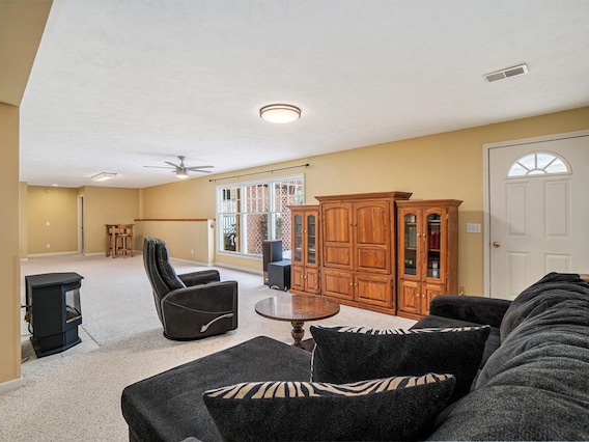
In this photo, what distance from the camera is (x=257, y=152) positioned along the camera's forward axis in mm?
5429

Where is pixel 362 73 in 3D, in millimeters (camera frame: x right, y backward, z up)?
(537, -2487, 1172)

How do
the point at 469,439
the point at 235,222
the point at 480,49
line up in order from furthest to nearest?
the point at 235,222
the point at 480,49
the point at 469,439

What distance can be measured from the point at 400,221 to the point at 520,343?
331 cm

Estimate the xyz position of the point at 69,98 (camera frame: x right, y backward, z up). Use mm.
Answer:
(-2137, -2941, 1168)

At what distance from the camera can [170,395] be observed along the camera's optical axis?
1.37 metres

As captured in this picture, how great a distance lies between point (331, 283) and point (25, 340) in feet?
12.4

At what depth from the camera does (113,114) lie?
11.3 feet

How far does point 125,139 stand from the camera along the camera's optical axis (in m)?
4.52

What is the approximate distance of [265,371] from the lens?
161 centimetres

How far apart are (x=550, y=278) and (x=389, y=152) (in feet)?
10.8

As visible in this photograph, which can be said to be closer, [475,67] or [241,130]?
[475,67]

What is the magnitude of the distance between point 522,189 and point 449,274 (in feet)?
4.27

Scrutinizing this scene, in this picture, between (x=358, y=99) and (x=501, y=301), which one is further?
(x=358, y=99)

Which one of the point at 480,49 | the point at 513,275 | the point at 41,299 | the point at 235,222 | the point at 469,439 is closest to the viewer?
the point at 469,439

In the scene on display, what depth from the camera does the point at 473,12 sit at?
178cm

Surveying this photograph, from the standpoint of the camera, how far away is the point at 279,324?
3.83 m

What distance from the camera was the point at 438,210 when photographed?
3869 millimetres

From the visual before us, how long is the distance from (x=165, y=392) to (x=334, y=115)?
10.1ft

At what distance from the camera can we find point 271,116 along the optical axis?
3.23 m

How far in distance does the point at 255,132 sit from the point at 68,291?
9.16 ft

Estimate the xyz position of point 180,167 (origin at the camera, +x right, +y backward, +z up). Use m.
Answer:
(-2.16, -5.91, 1.01)

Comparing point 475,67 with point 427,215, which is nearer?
point 475,67
